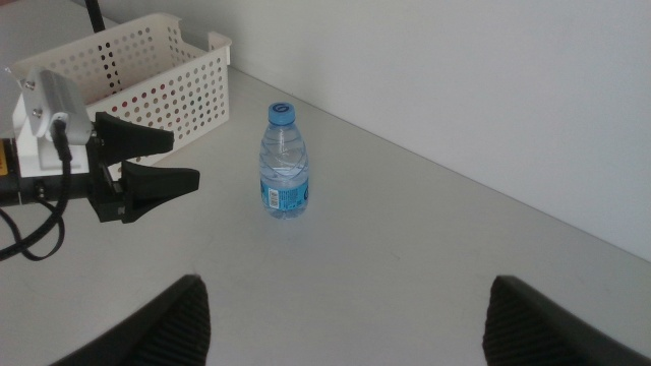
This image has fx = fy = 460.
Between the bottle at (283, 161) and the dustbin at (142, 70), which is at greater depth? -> The dustbin is further.
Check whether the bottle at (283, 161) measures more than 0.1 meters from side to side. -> No
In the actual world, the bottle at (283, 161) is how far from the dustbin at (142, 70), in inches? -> About 16 inches, straight-line.
